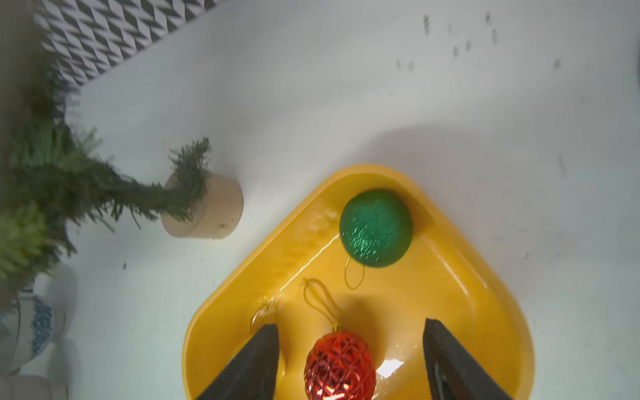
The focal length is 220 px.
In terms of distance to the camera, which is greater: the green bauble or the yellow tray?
the yellow tray
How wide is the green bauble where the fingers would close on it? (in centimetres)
~5.3 cm
